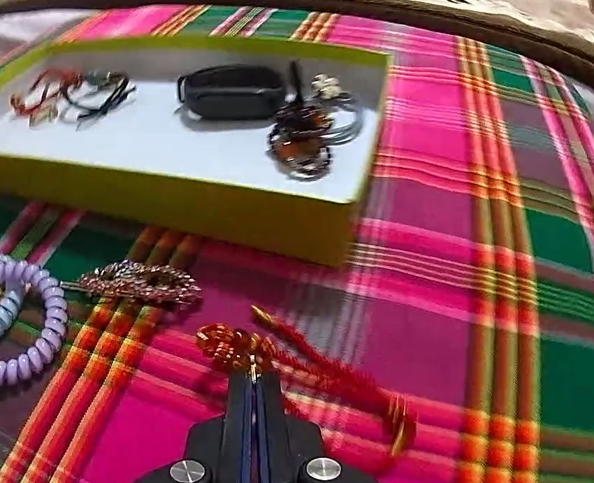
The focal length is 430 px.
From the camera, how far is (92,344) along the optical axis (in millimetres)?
142

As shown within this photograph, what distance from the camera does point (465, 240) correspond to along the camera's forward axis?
0.181m

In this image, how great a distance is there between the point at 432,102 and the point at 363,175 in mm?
146

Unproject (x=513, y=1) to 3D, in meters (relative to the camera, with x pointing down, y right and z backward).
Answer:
(-0.598, 0.551, -0.848)

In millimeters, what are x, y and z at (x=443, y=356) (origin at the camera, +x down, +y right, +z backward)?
(40, 53, -144)

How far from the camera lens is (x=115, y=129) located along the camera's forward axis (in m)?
0.239

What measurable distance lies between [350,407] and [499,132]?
0.668 ft

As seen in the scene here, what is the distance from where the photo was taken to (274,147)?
215 millimetres

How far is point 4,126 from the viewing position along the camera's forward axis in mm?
255

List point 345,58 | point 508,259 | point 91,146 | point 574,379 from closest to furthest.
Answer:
point 574,379 < point 508,259 < point 91,146 < point 345,58

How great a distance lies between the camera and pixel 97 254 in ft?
0.566

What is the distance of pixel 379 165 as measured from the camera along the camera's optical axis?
216 millimetres

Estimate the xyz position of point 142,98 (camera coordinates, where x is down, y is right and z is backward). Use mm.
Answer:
(-97, -100, -264)

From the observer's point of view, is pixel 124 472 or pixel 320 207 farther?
pixel 320 207

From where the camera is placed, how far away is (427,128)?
24.4 centimetres

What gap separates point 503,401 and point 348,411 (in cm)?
5.7

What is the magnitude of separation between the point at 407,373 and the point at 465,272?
0.055m

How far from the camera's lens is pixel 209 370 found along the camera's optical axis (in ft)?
0.452

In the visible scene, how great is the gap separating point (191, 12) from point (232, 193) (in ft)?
1.174

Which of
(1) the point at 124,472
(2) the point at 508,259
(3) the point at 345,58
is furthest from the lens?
(3) the point at 345,58

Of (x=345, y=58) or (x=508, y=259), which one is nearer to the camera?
(x=508, y=259)

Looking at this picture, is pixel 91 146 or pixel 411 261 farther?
pixel 91 146

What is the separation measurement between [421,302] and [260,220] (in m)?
0.069
